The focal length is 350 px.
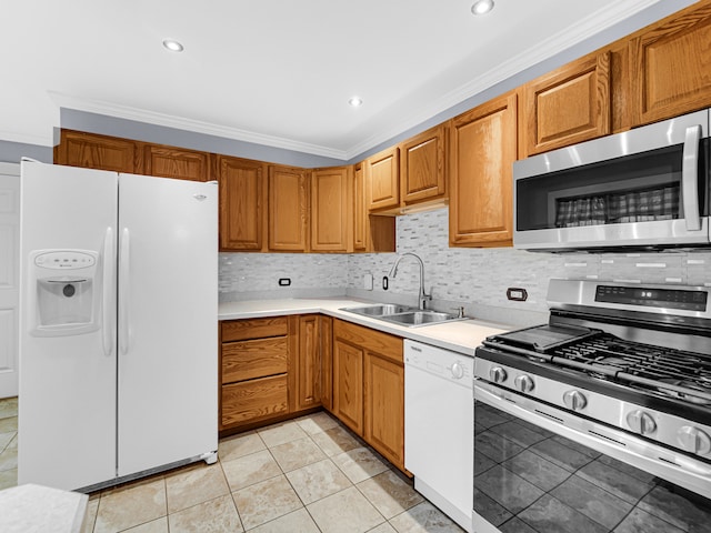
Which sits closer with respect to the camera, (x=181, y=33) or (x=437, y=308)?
(x=181, y=33)

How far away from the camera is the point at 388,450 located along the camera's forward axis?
2105mm

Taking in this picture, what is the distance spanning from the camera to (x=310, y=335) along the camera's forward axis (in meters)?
2.80

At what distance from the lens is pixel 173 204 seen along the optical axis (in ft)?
6.87

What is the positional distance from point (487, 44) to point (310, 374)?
2.50 meters

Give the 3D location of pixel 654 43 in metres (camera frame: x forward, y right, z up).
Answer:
(1.27, 1.08, 0.81)

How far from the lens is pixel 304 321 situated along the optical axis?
109 inches

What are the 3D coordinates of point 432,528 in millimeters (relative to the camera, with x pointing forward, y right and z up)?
(1677, 368, -1246)

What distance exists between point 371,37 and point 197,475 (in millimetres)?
2682

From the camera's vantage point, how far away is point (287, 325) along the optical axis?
106 inches

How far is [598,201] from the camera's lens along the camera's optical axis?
1402 mm

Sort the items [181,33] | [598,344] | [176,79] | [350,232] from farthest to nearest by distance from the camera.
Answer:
[350,232]
[176,79]
[181,33]
[598,344]

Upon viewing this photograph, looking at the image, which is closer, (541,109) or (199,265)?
(541,109)

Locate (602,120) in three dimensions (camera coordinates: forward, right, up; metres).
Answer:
(1.41, 0.99, 0.58)

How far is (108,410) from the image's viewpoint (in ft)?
6.35

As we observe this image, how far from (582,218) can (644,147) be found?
1.03ft

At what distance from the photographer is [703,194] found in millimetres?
1124

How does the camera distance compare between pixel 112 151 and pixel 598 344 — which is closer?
pixel 598 344

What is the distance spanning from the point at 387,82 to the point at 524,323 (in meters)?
1.74

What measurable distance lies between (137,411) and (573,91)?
273 cm

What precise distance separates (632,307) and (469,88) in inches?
64.4

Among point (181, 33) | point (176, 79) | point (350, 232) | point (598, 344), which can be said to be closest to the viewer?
point (598, 344)

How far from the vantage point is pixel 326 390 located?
110 inches
